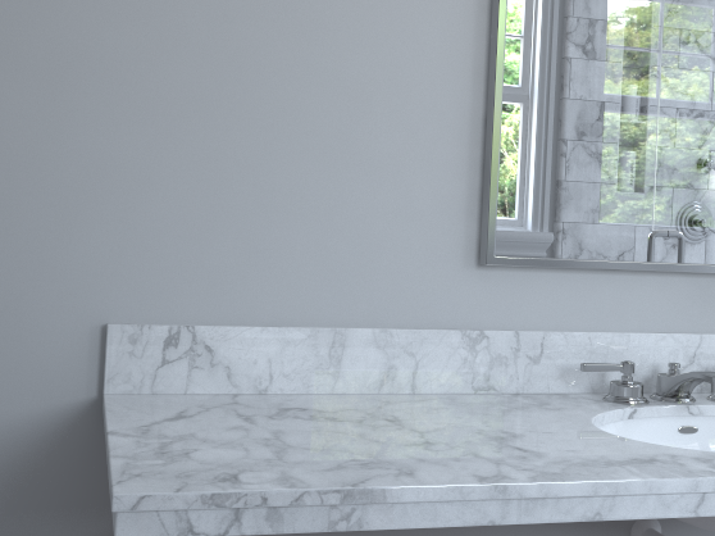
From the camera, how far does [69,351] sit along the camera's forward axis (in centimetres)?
183

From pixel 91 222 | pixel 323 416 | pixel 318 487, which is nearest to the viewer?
pixel 318 487

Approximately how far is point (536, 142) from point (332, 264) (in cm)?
41

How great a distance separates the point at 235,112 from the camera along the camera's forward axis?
186 cm

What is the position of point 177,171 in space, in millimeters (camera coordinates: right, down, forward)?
(-287, -156, 1848)

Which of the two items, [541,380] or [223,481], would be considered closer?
[223,481]

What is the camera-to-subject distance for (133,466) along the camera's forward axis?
1.35 m

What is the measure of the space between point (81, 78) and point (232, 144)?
0.25 metres

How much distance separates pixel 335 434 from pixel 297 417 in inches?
5.0

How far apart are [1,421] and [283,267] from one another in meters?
0.49

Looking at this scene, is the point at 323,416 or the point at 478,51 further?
the point at 478,51

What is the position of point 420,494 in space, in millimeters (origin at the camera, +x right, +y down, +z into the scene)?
(73, 254, 1301)

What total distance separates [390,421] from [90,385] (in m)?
0.49

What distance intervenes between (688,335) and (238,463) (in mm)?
1008

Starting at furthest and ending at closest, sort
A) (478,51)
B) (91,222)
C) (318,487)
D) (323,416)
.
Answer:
(478,51)
(91,222)
(323,416)
(318,487)

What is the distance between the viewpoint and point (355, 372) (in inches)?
75.4

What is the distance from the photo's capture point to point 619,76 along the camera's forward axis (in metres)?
1.99

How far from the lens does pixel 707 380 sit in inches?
72.5

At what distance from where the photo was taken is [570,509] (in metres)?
1.35

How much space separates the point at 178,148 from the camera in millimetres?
1847

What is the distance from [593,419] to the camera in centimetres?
177

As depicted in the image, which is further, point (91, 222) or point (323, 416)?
point (91, 222)

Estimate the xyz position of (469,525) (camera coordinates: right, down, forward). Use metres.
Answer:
(0.13, 0.29, 1.32)
